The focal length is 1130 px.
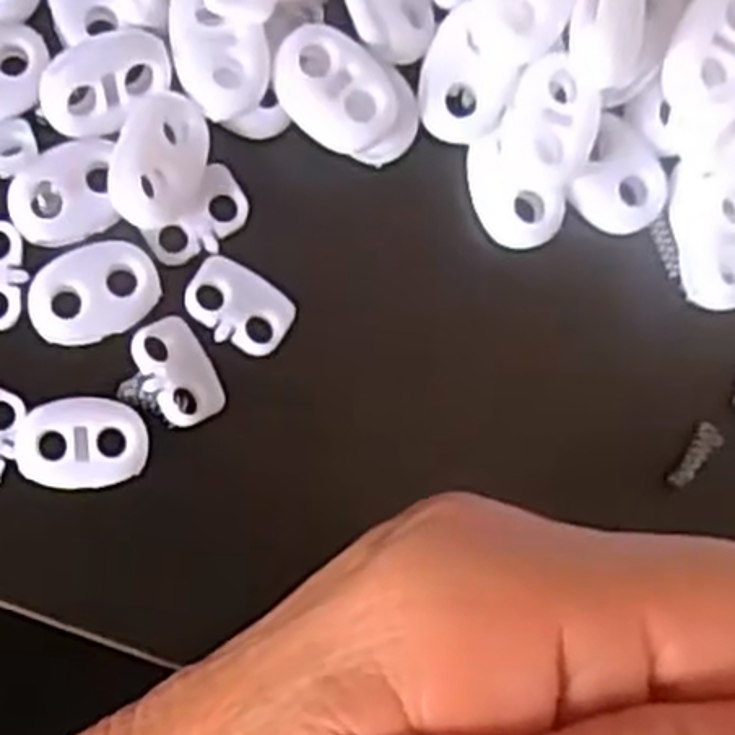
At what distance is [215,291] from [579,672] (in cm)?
9.9

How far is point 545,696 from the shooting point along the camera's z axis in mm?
129

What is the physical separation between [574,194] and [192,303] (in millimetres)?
69

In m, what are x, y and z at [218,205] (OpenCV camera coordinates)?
(-0.026, -0.028, 0.203)

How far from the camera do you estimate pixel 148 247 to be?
0.653 feet

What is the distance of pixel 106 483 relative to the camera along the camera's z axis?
0.189 meters

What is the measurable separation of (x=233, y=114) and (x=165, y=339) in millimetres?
38

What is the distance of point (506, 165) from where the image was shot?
0.212m

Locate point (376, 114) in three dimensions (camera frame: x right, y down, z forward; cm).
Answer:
(0.0, -4.1, 20.0)

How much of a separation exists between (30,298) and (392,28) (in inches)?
2.95

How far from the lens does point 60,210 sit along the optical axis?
192 mm

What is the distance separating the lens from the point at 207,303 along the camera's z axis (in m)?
0.200

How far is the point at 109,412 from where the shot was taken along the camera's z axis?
0.193m

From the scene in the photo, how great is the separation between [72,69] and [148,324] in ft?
0.139

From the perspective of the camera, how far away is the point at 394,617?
0.430 feet

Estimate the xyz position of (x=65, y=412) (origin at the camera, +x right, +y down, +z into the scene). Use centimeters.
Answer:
(-5.1, 0.7, 19.0)

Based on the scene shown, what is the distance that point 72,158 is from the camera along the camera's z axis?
0.635 ft
